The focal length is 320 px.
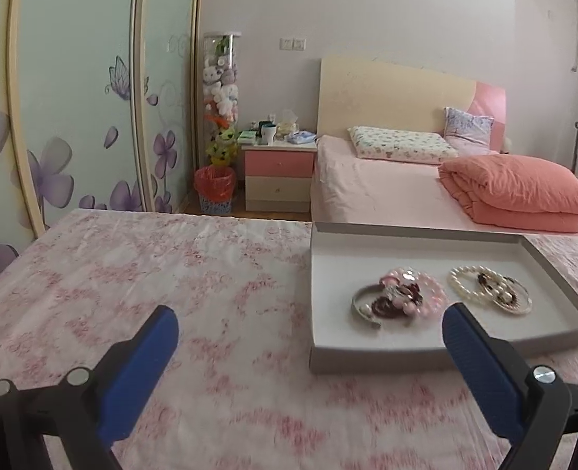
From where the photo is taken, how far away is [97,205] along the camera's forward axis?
3.687 ft

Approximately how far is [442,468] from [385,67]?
2265 mm

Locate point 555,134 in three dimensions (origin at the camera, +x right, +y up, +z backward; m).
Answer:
(2.452, 0.904, -2.103)

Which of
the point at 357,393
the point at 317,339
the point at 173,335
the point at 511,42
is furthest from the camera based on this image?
the point at 511,42

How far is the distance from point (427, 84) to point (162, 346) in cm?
238.5

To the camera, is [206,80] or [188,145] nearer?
[206,80]

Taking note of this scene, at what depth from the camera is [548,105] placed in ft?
6.50

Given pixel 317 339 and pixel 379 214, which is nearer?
pixel 317 339

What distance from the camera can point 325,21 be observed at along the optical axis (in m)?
1.84

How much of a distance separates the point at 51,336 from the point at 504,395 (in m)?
0.35

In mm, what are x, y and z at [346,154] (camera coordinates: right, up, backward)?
(337, 479, -1845)

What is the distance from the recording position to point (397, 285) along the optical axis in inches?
12.69

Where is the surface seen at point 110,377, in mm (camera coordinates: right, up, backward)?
(-47, -37, -68)

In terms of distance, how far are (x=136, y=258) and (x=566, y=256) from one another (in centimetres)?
67.5

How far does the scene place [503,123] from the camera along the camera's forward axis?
78.59 inches

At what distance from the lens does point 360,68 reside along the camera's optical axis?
193.6 centimetres

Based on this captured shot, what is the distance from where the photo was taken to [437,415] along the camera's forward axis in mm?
205

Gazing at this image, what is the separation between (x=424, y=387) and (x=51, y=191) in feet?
3.58

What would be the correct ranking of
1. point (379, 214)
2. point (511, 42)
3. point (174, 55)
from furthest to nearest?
point (511, 42), point (174, 55), point (379, 214)

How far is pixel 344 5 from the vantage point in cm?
177.1

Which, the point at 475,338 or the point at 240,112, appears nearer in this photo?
the point at 475,338

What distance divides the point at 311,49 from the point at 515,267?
6.728 ft

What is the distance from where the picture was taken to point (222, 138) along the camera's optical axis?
6.633 ft
